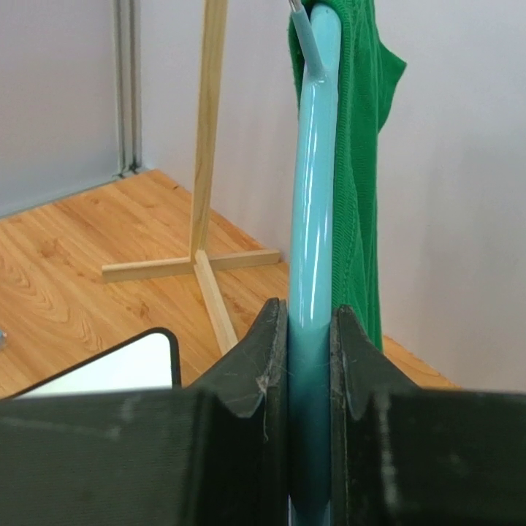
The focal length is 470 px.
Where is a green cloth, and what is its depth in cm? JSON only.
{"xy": [370, 66], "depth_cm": 17.5}
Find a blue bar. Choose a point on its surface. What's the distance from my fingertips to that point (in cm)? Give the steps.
Where the fingertips would meet: pixel (312, 315), depth ≈ 14.9 cm
Blue bar: pixel (312, 205), depth ≈ 12.9 cm
Forward = object depth − fingertip depth = 12.9 − 14.9 = -2.0 cm
Right of the fingertips ≈ 0.0 cm
Down from the fingertips ≈ -3.2 cm
Total distance = √(forward² + right² + down²) = √((-2.0)² + 0.0² + (-3.2)²) = 3.8 cm
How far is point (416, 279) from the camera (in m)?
0.646
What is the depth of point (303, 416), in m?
0.091
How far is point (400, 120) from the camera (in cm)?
56.3
